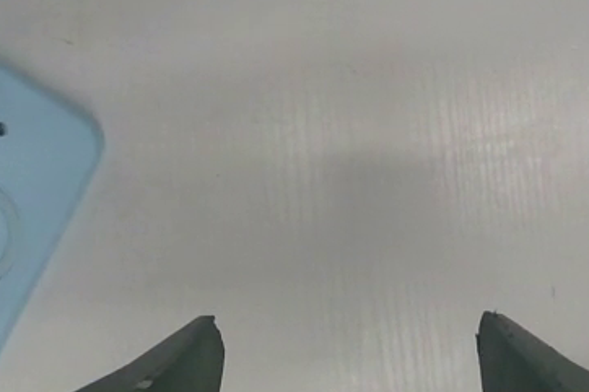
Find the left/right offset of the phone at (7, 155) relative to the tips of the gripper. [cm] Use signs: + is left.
+15.7
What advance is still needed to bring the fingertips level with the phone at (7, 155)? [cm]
13.6
